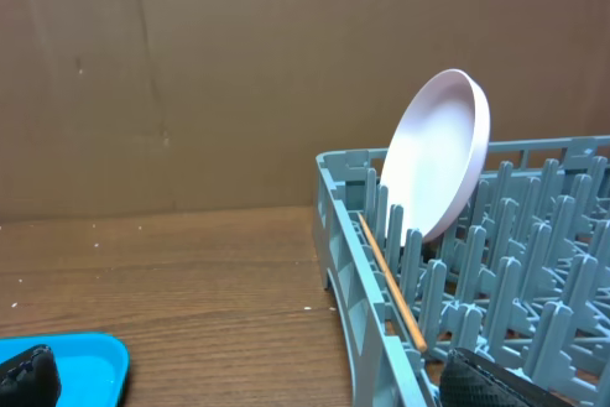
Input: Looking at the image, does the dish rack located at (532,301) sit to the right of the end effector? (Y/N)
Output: Y
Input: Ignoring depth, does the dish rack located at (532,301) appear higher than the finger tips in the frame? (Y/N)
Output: Y
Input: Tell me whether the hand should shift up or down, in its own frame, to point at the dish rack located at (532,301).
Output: down
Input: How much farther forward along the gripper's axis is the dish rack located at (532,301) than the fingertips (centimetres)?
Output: 23.0
